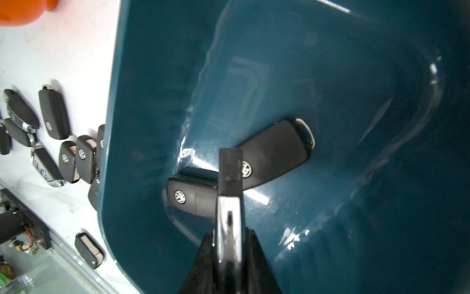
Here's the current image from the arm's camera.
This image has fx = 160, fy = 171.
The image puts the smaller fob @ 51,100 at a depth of 21.9 cm.
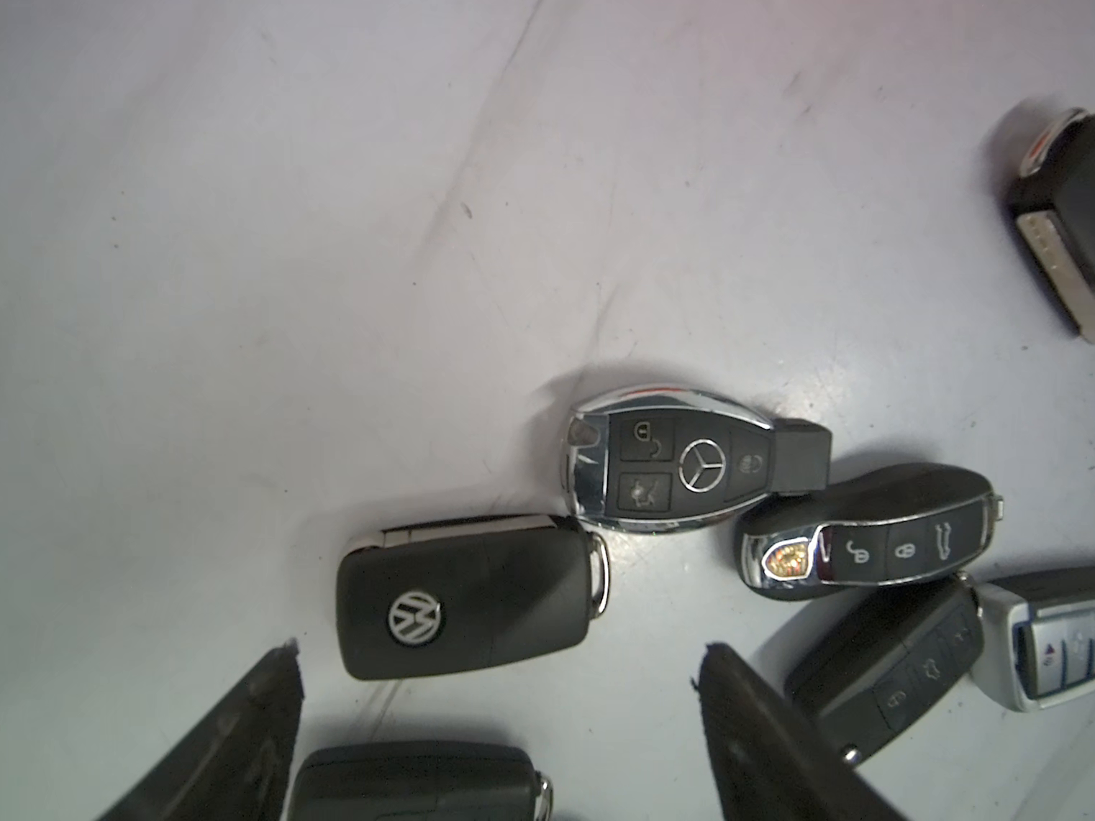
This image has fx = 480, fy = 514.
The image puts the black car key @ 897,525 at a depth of 13.3 cm.
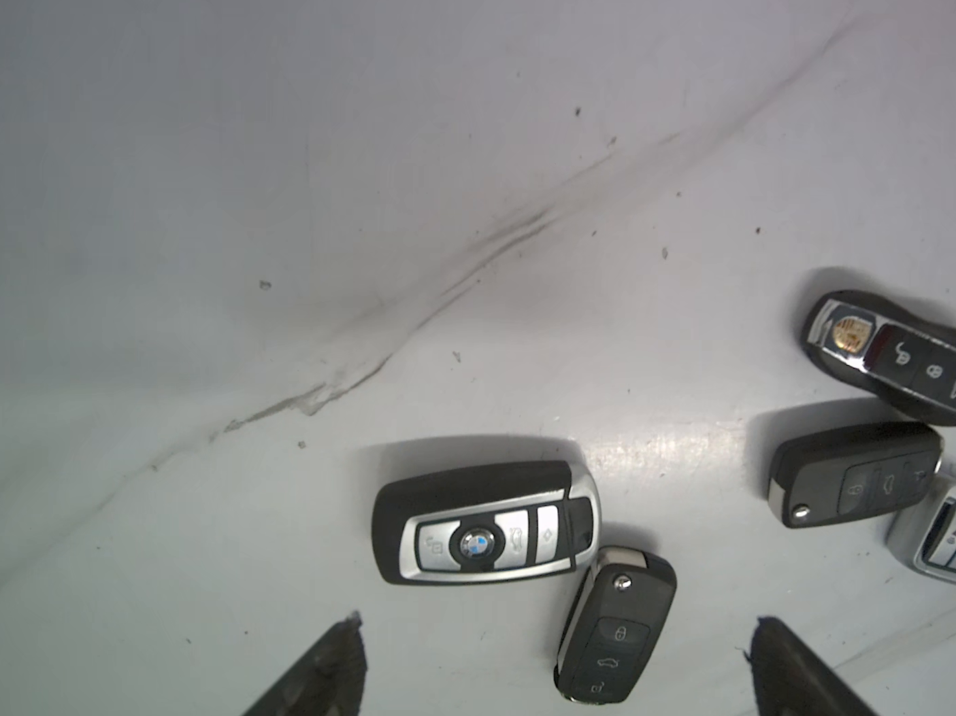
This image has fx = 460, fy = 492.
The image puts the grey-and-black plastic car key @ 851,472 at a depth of 16.5 cm.
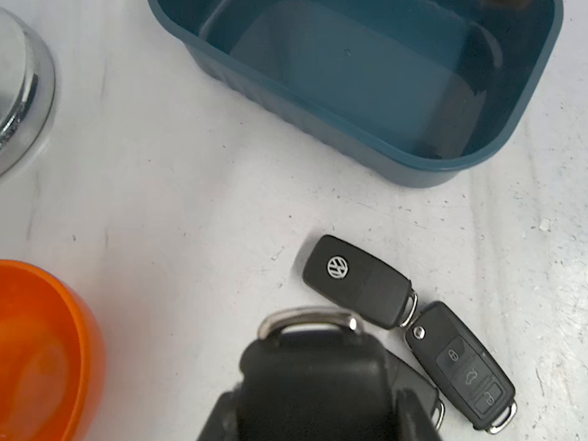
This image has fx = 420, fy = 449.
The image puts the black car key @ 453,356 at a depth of 22.8 cm.
